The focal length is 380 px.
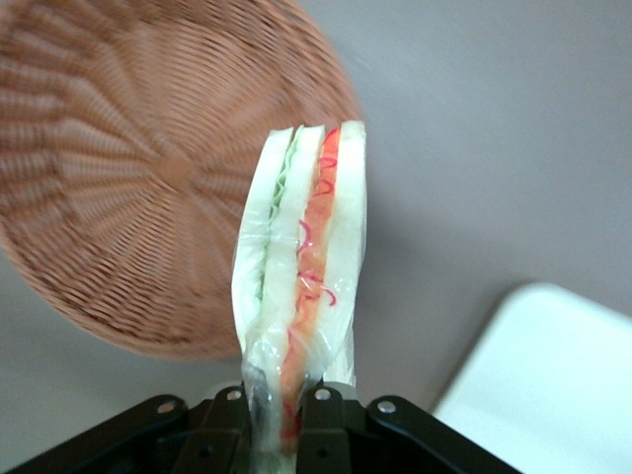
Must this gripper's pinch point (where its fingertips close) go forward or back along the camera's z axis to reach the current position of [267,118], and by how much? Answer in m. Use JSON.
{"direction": "forward", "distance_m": 0.126}

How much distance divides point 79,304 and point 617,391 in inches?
18.22

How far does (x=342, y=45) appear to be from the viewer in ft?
0.939

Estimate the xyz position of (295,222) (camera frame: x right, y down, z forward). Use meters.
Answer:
(-0.008, -0.007, 0.141)

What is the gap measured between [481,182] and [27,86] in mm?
353

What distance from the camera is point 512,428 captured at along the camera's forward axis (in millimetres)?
352

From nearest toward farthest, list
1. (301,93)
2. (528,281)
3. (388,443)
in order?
(388,443) < (301,93) < (528,281)

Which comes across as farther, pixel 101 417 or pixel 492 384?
pixel 101 417

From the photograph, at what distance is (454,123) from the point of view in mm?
292

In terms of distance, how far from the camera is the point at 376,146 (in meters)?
0.302

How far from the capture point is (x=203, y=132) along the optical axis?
0.978 ft

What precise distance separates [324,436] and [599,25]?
0.328 meters

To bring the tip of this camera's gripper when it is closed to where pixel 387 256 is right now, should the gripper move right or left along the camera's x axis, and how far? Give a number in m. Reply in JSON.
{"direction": "right", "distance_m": 0.070}

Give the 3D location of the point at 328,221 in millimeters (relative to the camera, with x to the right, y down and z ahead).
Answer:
(3, -7, 139)

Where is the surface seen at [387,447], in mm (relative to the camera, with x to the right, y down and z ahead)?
(19, 56, 103)

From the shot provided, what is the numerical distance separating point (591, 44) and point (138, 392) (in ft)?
1.609

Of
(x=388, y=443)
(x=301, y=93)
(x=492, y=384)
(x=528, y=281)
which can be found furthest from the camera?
(x=492, y=384)

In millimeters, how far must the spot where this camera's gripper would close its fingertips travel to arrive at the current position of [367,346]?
198

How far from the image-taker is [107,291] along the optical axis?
0.324 m

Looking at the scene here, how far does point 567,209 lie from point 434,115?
130mm

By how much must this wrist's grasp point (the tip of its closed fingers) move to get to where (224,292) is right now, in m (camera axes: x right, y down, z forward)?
(-0.069, -0.009, 0.165)

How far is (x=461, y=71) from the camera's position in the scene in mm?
282

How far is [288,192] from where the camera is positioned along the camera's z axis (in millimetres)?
150

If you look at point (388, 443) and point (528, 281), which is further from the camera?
point (528, 281)

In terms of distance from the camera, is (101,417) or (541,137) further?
(101,417)

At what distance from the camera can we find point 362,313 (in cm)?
34.0

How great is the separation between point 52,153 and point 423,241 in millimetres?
314
